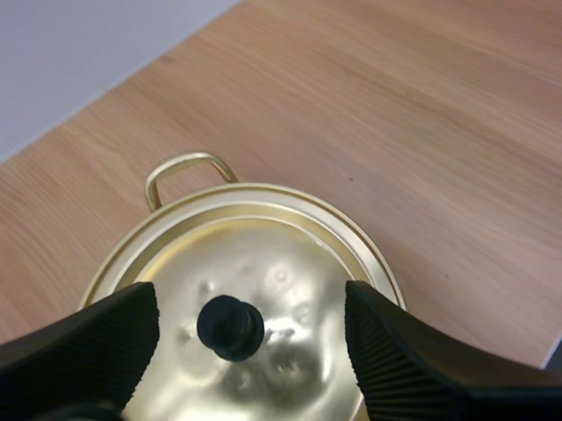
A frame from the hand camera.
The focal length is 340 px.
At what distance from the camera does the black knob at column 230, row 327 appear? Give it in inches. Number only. 5.7
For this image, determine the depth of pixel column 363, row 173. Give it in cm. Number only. 29.2
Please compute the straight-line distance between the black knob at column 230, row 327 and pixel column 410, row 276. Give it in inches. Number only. 6.0
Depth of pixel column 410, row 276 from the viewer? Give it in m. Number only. 0.248
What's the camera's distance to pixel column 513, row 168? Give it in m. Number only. 0.282
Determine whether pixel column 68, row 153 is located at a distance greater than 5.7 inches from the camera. yes
